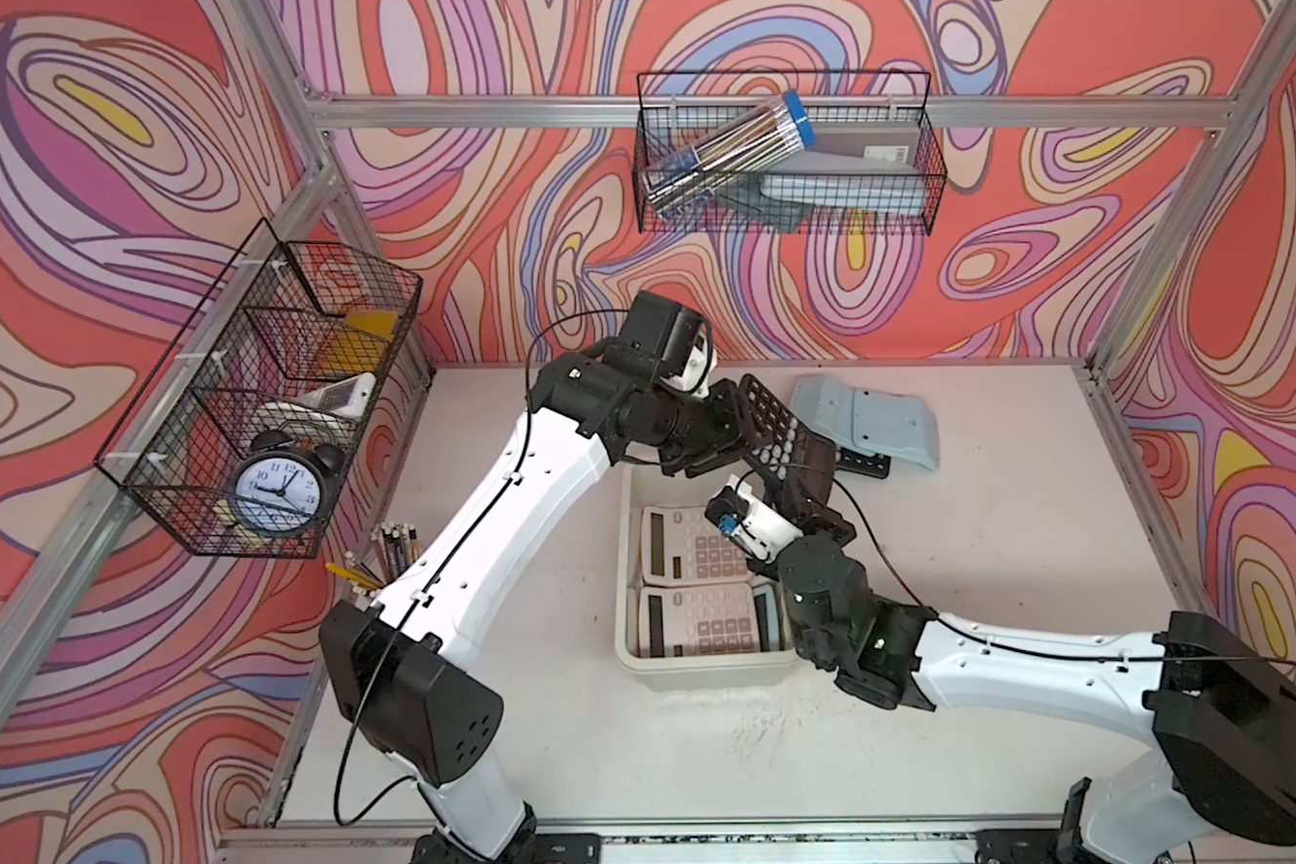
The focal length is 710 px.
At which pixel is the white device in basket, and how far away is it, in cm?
(349, 397), 74.1 cm
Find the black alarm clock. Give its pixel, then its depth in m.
(282, 489), 0.687 m
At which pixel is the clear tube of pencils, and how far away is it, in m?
(759, 140), 0.799 m
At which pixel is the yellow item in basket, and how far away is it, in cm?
(357, 346), 79.6 cm
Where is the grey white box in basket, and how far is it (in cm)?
(848, 164), 89.9 cm
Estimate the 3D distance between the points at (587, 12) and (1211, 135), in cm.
81.5
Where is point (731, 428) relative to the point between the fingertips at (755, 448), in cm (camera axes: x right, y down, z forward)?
-2.6, -2.1, -10.3
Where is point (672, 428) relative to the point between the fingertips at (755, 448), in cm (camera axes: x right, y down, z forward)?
-7.8, -2.1, -13.7
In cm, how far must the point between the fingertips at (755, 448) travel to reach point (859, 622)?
22.7
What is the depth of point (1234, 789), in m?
0.426
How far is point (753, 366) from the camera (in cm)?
126.5
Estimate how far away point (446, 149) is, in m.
0.965
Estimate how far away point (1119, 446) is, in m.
1.152
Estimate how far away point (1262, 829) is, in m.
0.440
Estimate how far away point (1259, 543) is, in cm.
89.5
